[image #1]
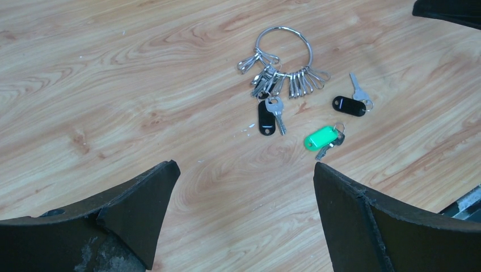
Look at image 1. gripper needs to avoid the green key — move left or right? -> left
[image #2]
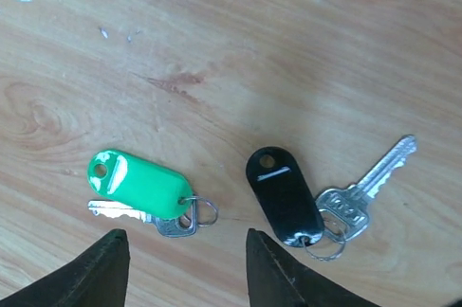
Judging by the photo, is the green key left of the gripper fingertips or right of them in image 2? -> left
